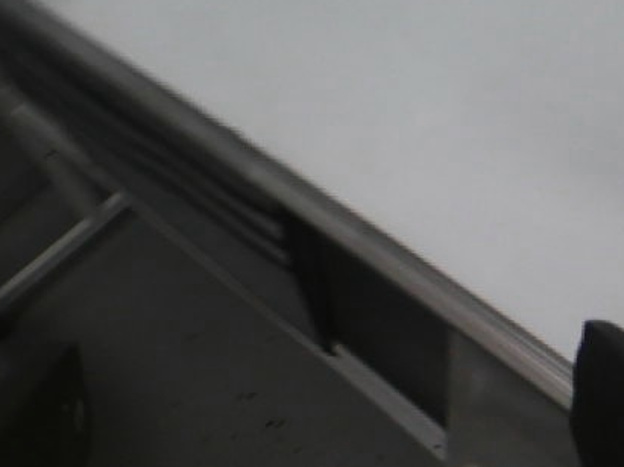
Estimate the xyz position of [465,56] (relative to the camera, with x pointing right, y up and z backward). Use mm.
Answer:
(64, 74, -305)

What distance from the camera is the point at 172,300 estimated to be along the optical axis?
51.93 inches

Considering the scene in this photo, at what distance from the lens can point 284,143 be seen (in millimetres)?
380

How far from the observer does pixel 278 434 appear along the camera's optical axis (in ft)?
3.869

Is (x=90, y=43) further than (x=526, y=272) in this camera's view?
Yes

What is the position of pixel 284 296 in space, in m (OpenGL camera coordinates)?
(-0.025, -0.058, -0.689)

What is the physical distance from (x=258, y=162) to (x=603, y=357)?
300mm

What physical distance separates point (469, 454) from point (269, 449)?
584 mm

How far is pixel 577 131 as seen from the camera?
0.934ft

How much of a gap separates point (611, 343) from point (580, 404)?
0.047ft

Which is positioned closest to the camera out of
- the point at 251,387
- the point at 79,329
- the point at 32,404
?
the point at 32,404

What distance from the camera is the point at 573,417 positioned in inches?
4.70

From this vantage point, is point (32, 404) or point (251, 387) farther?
point (251, 387)

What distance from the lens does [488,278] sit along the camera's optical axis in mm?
327

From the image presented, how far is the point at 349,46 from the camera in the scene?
339mm

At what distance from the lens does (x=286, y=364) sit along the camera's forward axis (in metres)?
1.233

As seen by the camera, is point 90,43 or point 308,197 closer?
point 308,197

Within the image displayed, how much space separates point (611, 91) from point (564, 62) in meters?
0.021

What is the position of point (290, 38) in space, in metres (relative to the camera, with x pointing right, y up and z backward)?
(-0.010, 0.096, -0.360)

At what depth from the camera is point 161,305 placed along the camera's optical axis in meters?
1.317

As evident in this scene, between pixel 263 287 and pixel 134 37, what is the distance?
0.341 meters

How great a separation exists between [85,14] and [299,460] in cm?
85.8

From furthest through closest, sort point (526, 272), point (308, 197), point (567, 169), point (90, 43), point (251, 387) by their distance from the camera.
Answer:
point (251, 387) → point (90, 43) → point (308, 197) → point (526, 272) → point (567, 169)
